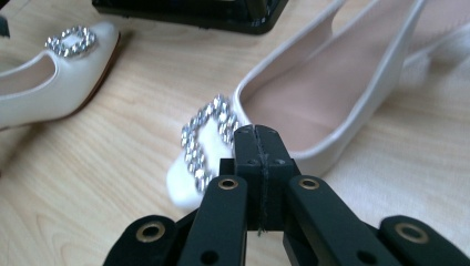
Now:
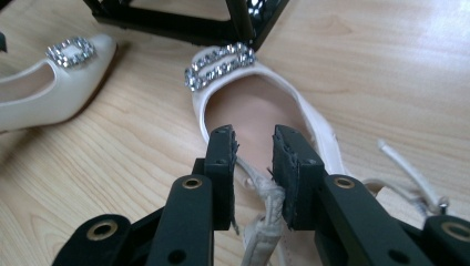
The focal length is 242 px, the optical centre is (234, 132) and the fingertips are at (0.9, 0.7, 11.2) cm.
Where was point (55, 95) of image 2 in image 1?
[57, 87]
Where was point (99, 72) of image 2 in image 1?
[102, 63]
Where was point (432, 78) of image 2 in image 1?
out of view
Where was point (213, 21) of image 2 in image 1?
[221, 2]
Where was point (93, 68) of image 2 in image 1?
[95, 57]
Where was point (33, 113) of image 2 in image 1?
[35, 107]
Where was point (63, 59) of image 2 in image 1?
[63, 48]
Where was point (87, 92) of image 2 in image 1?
[90, 84]
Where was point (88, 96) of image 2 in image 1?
[91, 89]
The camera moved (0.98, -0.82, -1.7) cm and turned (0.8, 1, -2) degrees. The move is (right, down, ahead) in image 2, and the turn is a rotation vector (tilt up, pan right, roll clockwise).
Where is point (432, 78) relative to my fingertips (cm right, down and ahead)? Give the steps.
In image 1: out of view, so can't triangulate
Depth by eye ≈ 17.4 cm
Right of the camera ≈ 14.4 cm
Down from the camera ≈ -4.0 cm
Offset = (right, down, depth) − fingertips = (14.4, -4.0, 17.4) − (0.9, 0.7, 11.2) = (13.5, -4.7, 6.2) cm
Would closing now pinch that exact spot? no
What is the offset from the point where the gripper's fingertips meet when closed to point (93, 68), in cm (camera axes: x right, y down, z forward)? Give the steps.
In image 1: (95, 57)
Lens distortion: small
With the camera's turn undone = (95, 57) rotated by (-0.8, -1, 2) degrees = (93, 55)
Parallax in y = 55 − 68 = -13 px
Pixels from centre = 55 − 132 = -77 px
Depth = (focal length × move down − pixels from centre × move ahead) ÷ parallax = (242 × (-0.82) − (-77) × (-1.7)) ÷ (-13) = (-198.44 − 130.9) ÷ (-13) = -329.34 ÷ (-13) = 25.3 cm
Right of the camera ≈ -14.9 cm
Down from the camera ≈ -6.8 cm
Offset = (right, down, depth) − fingertips = (-14.9, -6.8, 25.3) − (0.9, 0.7, 11.2) = (-15.8, -7.5, 14.1) cm
Would closing now pinch that exact spot? no
